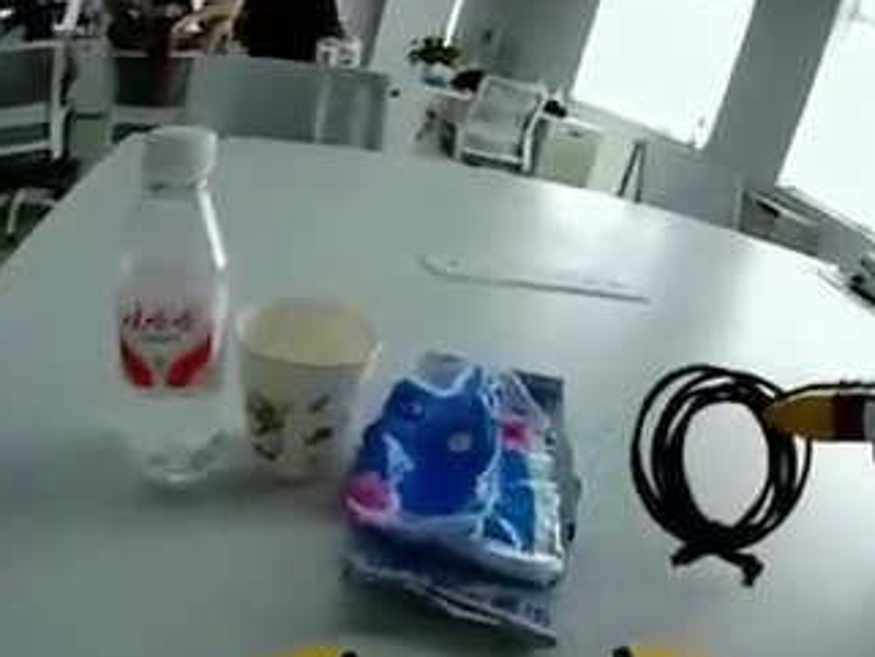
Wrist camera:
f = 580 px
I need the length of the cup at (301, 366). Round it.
I'd guess 4 in.
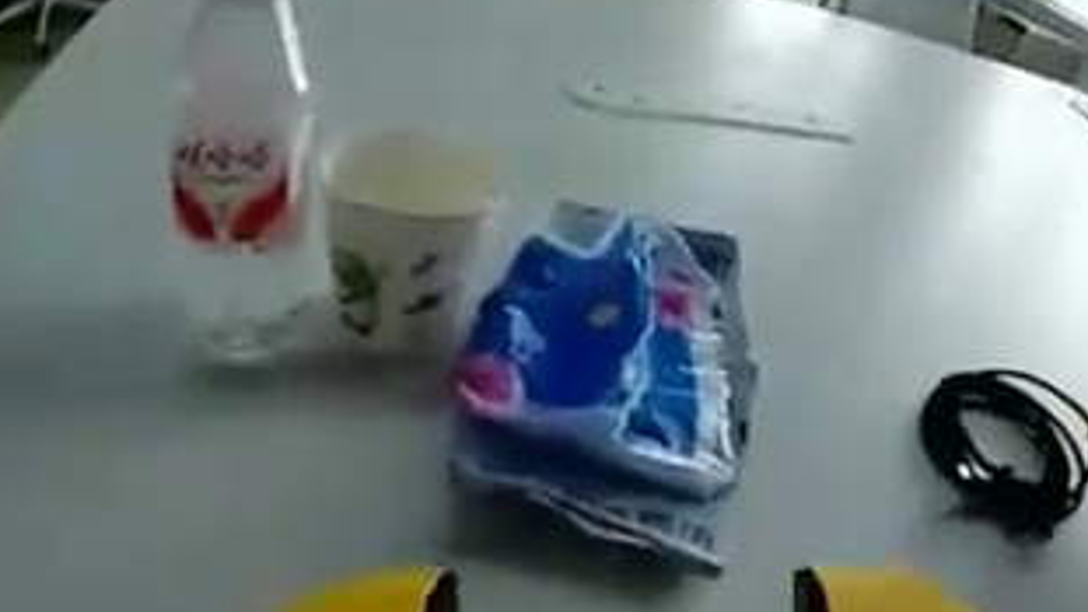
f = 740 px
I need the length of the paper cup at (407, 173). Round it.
I'd guess 4 in.
